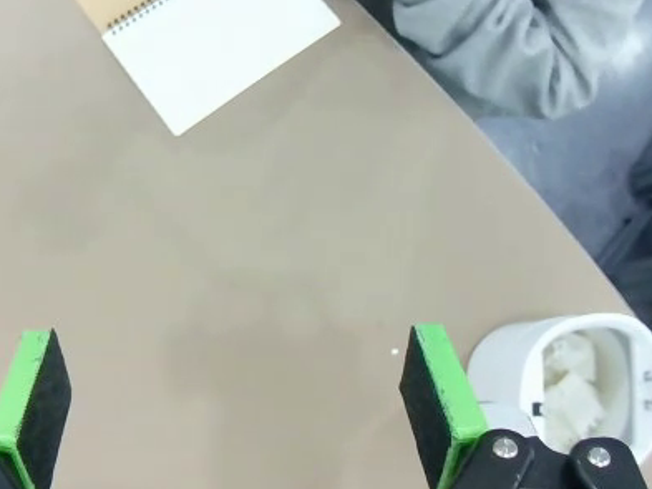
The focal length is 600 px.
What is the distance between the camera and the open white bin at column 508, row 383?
About 45.0 cm.
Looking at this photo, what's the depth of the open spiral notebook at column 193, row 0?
About 58.6 cm.
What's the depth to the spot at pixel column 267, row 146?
About 56.9 cm.
